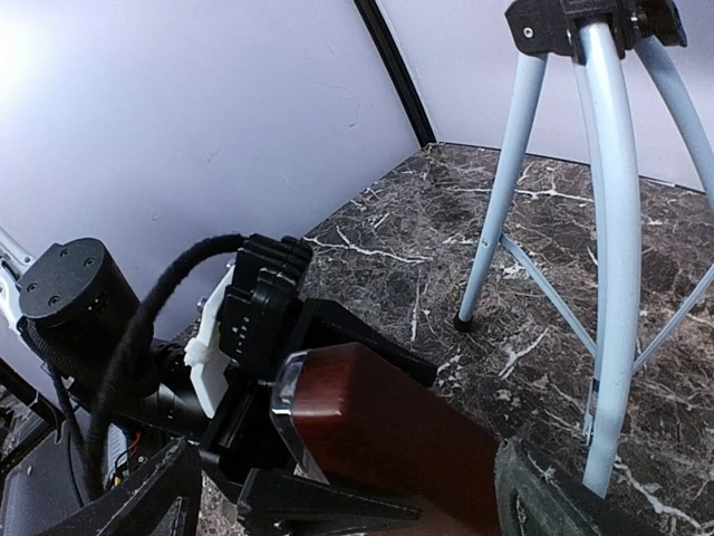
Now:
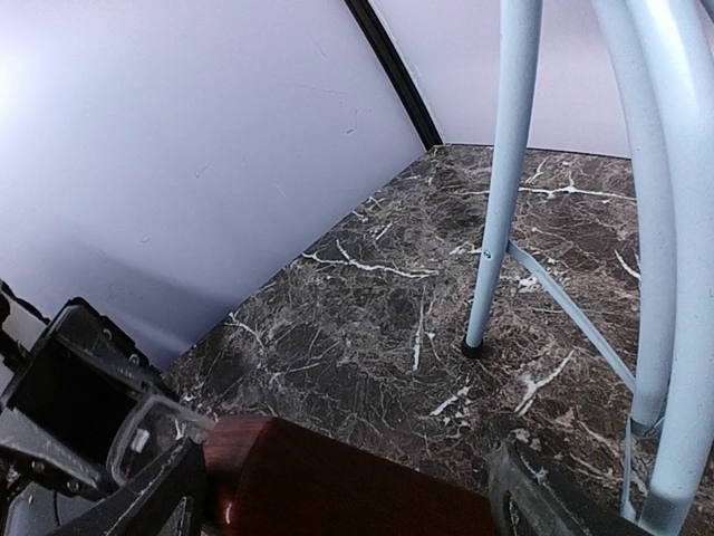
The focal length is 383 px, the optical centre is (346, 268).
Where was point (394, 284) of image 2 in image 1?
[392, 267]
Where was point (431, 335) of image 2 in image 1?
[426, 312]
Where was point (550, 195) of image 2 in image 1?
[534, 197]
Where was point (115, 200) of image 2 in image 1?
[130, 179]
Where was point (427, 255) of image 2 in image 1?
[422, 243]
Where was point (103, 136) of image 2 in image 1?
[121, 117]
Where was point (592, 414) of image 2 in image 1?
[563, 379]
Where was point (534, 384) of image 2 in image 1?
[515, 354]
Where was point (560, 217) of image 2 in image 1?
[542, 216]
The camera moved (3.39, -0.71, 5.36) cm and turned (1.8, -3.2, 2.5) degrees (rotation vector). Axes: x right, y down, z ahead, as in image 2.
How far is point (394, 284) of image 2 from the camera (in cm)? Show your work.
Same point in image 1: (392, 267)
Lens distortion: small
With the camera's turn undone = (392, 267) rotated by (-1.8, 3.2, -2.5) degrees = (414, 277)
Parallax in x = 414 − 394 = 20 px
Pixels from centre = 414 − 346 = 68 px
Depth = (focal length × move right − pixels from centre × move ahead) ÷ parallax = (383 × 3.39 − 68 × 5.36) ÷ 20 = (1298.37 − 364.48) ÷ 20 = 933.89 ÷ 20 = 46.7 cm
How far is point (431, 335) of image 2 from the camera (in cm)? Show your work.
Same point in image 1: (426, 312)
Lens distortion: small
With the camera's turn undone = (426, 312) rotated by (-1.8, 3.2, -2.5) degrees = (451, 321)
Parallax in x = 451 − 431 = 20 px
Pixels from centre = 451 − 346 = 105 px
Depth = (focal length × move right − pixels from centre × move ahead) ÷ parallax = (383 × 3.39 − 105 × 5.36) ÷ 20 = (1298.37 − 562.8) ÷ 20 = 735.57 ÷ 20 = 36.8 cm
